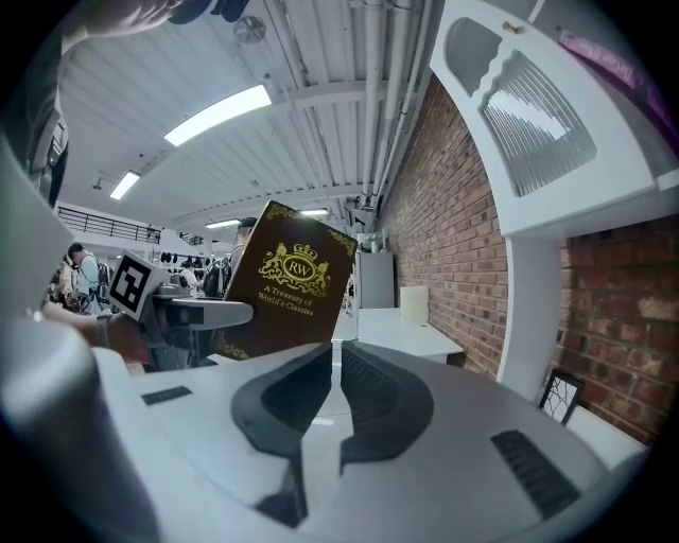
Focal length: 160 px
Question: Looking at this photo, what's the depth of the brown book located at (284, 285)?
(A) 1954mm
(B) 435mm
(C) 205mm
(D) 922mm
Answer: C

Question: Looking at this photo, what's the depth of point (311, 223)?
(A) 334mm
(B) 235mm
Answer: B

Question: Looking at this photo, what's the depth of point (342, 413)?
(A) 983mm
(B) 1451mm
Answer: A

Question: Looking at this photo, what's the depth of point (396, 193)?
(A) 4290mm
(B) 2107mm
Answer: B

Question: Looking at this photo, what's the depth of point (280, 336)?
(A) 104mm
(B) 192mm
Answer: B

